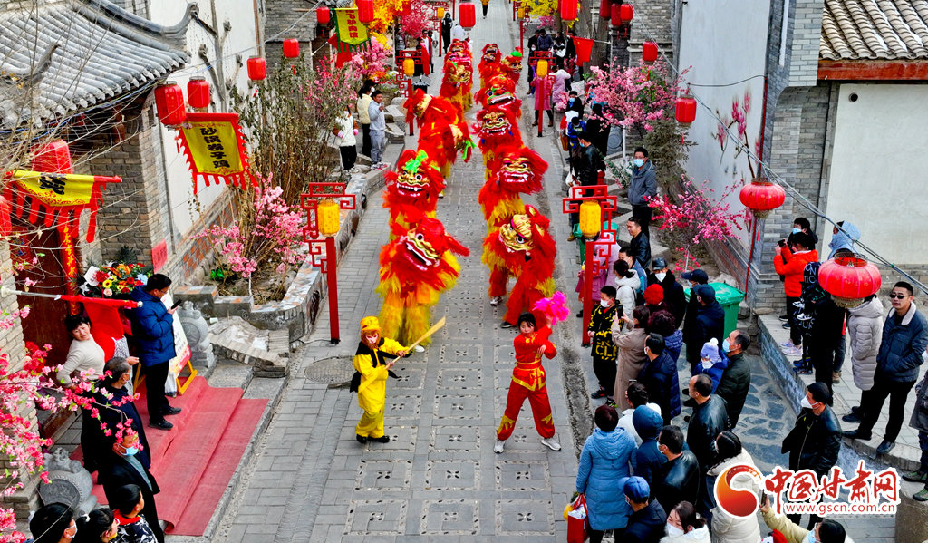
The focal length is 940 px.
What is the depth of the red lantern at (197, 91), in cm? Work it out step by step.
Edge pixels: (199, 77), (199, 110)
True size: about 37.9 cm
Size in the image = 110 - 77 = 33 px
Depth = focal length * true size / size in the image = 940 * 37.9 / 33 = 1079.6 cm
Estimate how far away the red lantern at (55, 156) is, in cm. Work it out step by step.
Edge pixels: (32, 159), (71, 159)
True size: about 29.8 cm
Size in the image = 71 - 32 = 39 px
Depth = focal length * true size / size in the image = 940 * 29.8 / 39 = 718.3 cm
